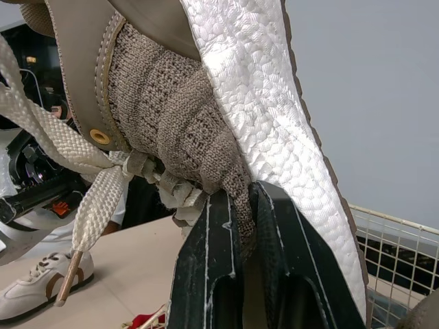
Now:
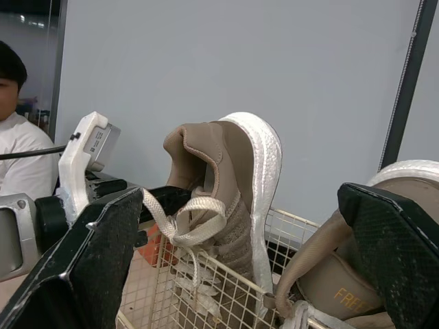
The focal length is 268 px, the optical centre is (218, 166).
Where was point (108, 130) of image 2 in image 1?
moved
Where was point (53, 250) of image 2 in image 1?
on the gripper
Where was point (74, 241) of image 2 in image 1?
on the gripper
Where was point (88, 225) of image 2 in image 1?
on the gripper
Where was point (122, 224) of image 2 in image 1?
on the gripper
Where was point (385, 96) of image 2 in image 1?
out of view
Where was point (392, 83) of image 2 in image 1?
out of view
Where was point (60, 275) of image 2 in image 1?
on the gripper
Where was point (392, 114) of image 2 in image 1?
out of view
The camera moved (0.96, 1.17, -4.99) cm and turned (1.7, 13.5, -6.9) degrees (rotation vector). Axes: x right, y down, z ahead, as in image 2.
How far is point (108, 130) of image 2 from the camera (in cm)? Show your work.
In image 1: it moved, so can't triangulate
Estimated depth ≈ 21.0 cm
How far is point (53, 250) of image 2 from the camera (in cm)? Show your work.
In image 1: it moves with the camera, so can't triangulate
Estimated depth ≈ 6.2 cm
